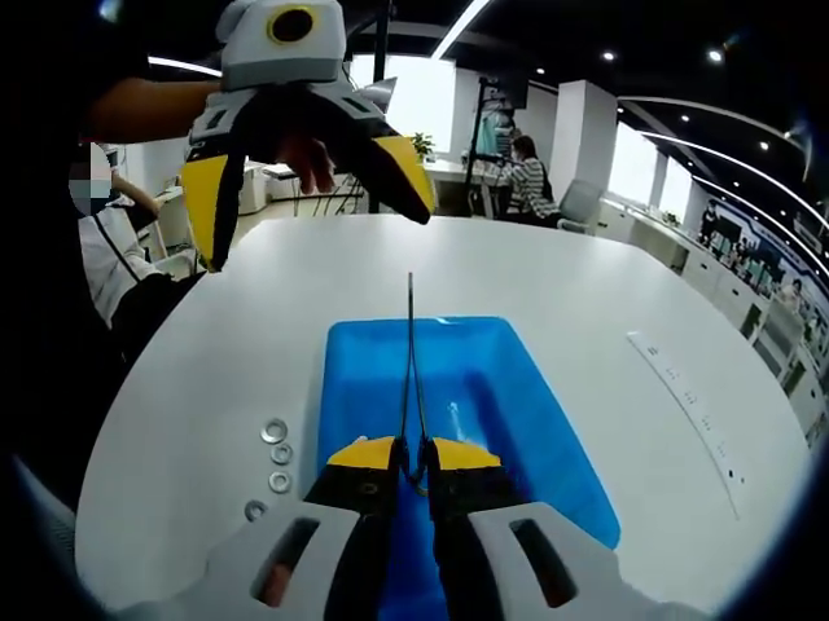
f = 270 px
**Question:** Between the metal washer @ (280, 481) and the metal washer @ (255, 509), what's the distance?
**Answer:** Close to 1.0 inches.

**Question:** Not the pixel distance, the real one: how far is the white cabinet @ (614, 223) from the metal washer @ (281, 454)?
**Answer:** About 131.2 inches, straight-line.

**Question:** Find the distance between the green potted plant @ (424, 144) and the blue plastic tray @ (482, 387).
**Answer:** They're about 120.1 inches apart.

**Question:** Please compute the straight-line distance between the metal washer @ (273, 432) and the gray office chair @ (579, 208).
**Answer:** Close to 87.7 inches.

